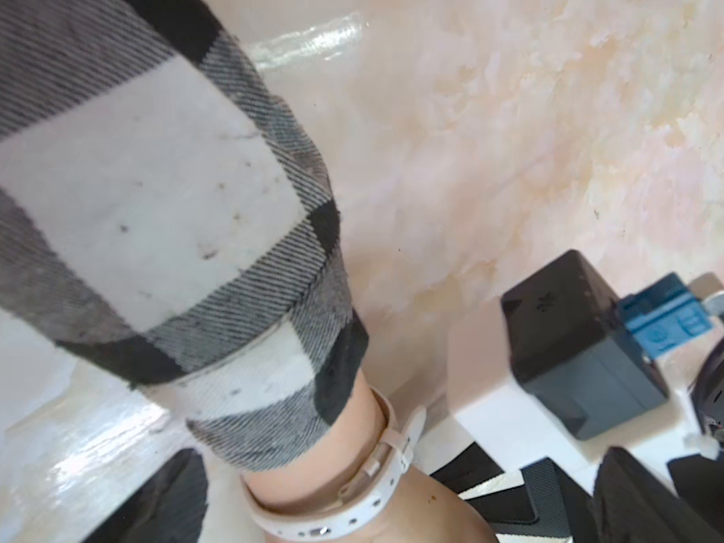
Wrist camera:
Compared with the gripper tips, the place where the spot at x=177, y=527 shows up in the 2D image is lower.
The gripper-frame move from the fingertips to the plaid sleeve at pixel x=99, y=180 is 5.0 centimeters left, 5.9 centimeters up and 0.6 centimeters forward.
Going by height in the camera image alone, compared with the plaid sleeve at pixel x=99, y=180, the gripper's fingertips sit lower.
